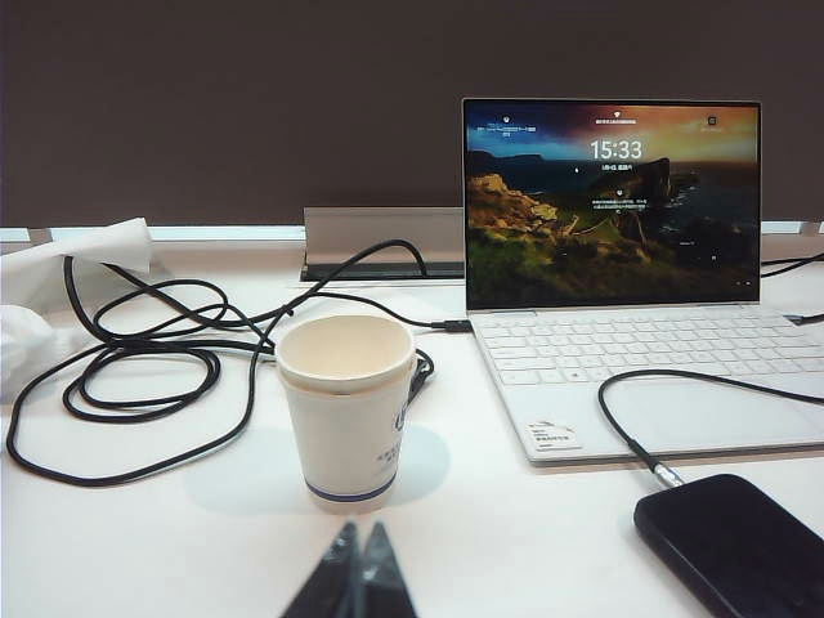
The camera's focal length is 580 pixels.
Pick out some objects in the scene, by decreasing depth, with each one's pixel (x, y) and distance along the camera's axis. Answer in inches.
- black cable: [795, 263], 27.9 in
- silver laptop: [604, 238], 22.1 in
- black cable: [220, 325], 20.3 in
- white tissue: [30, 345], 18.2 in
- black cable: [650, 461], 14.1 in
- black power bank: [738, 550], 11.6 in
- white paper cup: [345, 380], 10.9 in

